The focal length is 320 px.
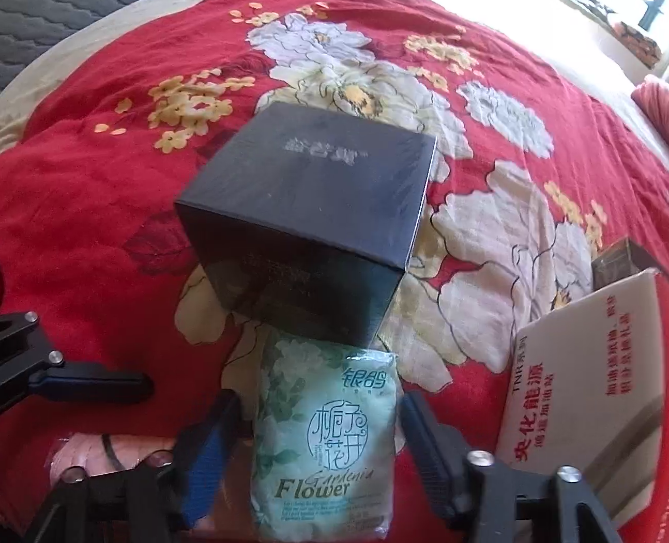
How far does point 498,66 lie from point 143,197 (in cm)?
41.1

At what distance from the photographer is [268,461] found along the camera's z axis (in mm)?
88

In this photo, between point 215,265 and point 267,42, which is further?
point 267,42

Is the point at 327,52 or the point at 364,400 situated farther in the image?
the point at 327,52

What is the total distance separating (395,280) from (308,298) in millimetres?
34

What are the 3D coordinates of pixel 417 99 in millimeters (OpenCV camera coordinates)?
(67, -141, 227)

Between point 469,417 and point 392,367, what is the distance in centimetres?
4.9

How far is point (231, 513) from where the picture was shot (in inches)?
3.61

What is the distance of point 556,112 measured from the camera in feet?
0.919

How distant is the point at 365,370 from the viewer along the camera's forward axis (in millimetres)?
109

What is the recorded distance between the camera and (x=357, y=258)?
0.084 metres

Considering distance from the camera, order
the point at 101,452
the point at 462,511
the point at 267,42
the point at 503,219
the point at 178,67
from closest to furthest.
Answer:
the point at 462,511 → the point at 101,452 → the point at 503,219 → the point at 178,67 → the point at 267,42

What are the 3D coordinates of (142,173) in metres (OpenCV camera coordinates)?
(-0.116, -0.064, 0.165)

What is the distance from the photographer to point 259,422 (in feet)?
0.310

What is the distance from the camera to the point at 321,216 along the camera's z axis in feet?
0.291

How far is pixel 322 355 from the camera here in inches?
4.15

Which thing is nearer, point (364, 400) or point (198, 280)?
point (364, 400)

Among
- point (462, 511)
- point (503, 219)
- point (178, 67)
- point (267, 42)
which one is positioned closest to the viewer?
point (462, 511)

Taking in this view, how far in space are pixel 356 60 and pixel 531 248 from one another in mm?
229

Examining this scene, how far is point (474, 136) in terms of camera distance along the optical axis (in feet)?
0.699

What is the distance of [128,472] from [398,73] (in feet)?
1.040

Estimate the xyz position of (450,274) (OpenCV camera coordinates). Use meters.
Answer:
(0.059, 0.001, 0.155)

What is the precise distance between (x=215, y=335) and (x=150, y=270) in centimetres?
4.8
